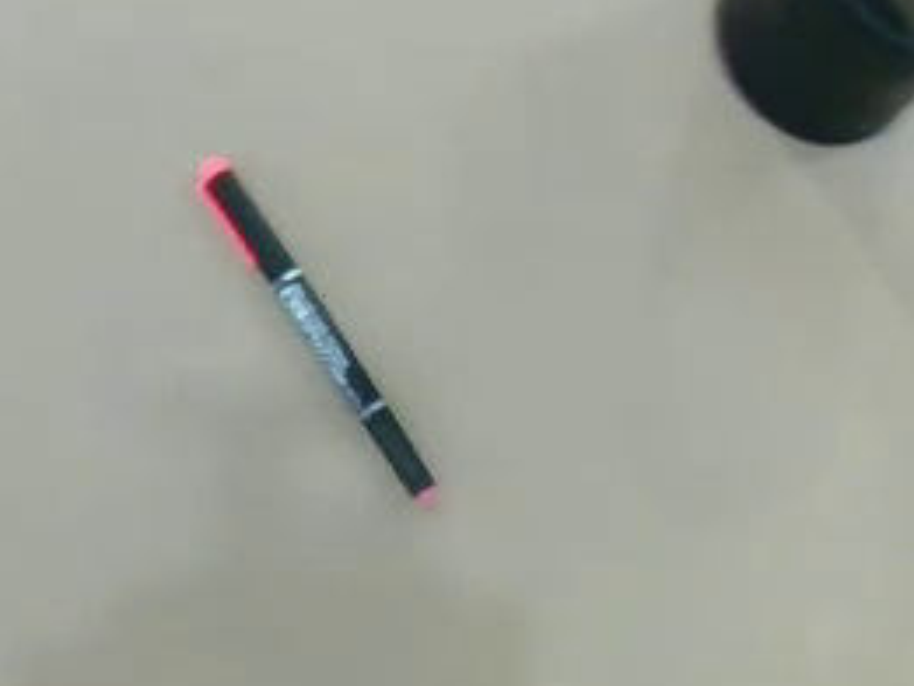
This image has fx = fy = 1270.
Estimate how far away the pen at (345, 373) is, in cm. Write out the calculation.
Actual size ≈ 13.8 cm
Edge pixels: (204, 162), (430, 500)
Size in pixels = √((430 − 204)² + (500 − 162)²) = 407 px
Depth = focal length × actual size ÷ size in pixels = 1270 × 13.8 ÷ 407 = 43.1 cm
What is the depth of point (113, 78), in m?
0.428
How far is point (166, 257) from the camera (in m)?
0.427
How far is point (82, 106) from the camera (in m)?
0.428
